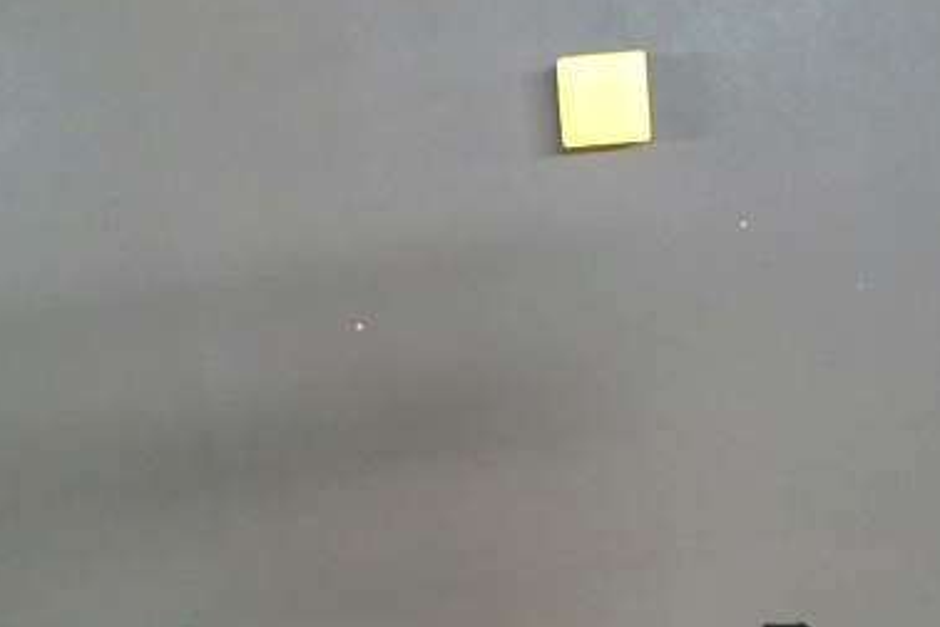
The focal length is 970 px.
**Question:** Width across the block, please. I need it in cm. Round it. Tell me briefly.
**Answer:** Somewhere near 5 cm.

